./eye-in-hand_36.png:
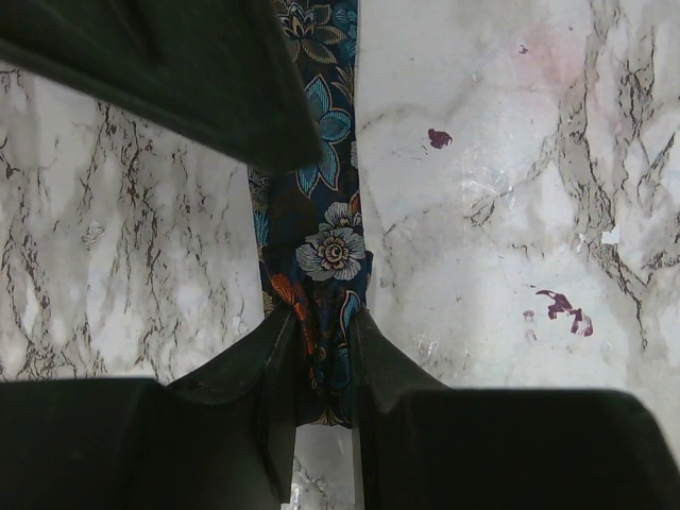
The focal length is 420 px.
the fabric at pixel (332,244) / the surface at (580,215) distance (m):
0.098
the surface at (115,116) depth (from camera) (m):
0.165
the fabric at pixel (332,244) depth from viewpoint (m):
0.143
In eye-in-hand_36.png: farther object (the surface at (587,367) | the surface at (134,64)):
surface at (587,367)
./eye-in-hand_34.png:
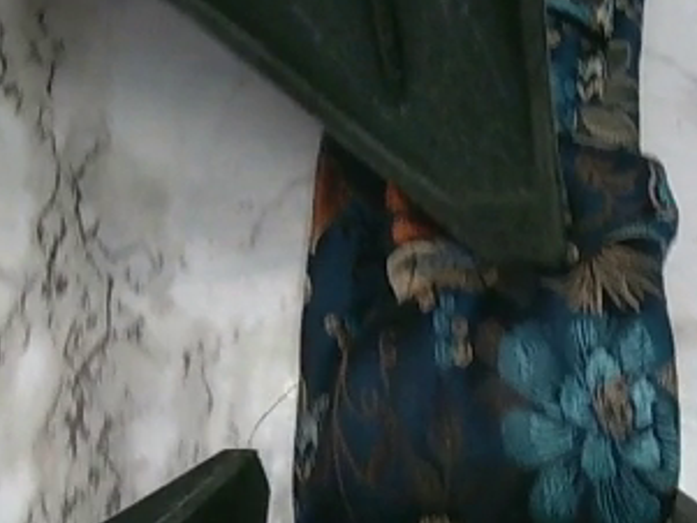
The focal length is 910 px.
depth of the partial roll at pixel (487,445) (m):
0.117
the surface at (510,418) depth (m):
0.119
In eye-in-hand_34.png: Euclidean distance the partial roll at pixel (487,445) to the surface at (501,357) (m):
0.013
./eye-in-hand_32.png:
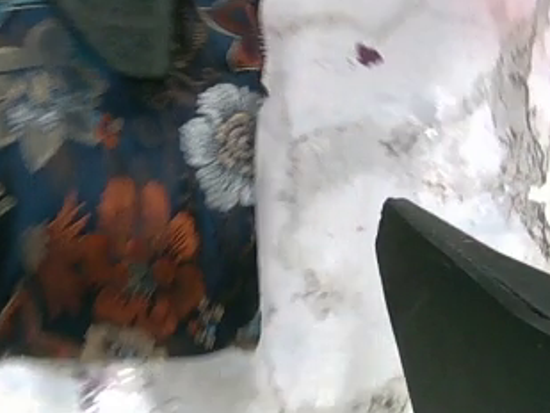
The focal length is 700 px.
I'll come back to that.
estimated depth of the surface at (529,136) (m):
0.257
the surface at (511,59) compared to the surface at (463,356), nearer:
surface at (463,356)
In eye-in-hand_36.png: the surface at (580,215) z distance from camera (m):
0.160
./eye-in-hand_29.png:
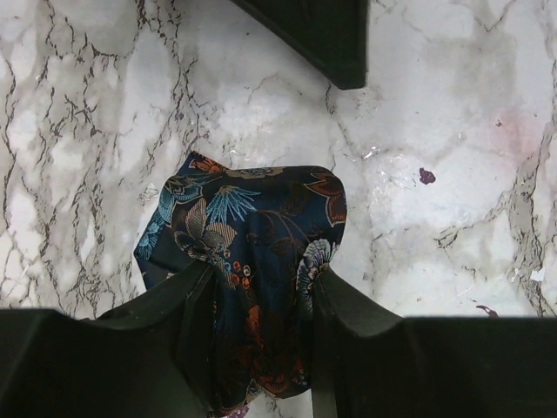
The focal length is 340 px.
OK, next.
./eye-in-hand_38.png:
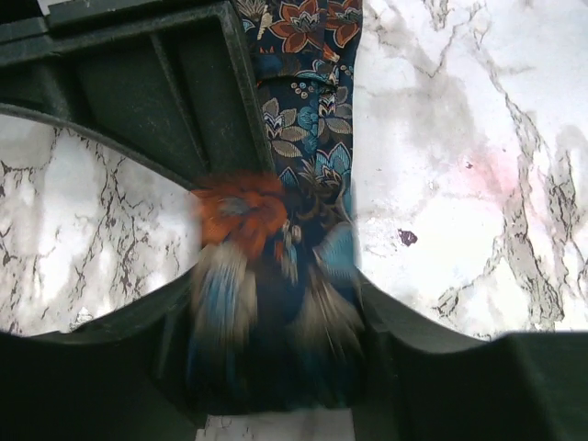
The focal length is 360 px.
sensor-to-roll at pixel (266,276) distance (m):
0.104
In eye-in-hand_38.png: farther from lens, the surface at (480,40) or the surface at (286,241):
surface at (480,40)
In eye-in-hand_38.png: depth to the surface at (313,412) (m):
0.139
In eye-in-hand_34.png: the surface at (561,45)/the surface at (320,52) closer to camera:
surface at (320,52)
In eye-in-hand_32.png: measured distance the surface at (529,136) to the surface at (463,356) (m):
0.171
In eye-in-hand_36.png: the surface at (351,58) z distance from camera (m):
0.157
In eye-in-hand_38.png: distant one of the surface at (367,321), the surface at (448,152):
surface at (448,152)
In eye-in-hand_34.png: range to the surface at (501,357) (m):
0.124
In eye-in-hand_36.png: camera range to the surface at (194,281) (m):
0.161
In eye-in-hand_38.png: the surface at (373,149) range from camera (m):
0.173
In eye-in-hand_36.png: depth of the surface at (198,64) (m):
0.076
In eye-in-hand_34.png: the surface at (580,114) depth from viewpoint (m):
0.173
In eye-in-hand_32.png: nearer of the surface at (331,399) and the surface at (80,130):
surface at (80,130)
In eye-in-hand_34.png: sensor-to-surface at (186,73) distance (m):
0.195
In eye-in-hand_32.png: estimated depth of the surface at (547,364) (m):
0.080
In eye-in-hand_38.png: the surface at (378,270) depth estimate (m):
0.156
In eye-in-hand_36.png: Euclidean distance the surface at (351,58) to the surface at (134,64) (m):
0.102
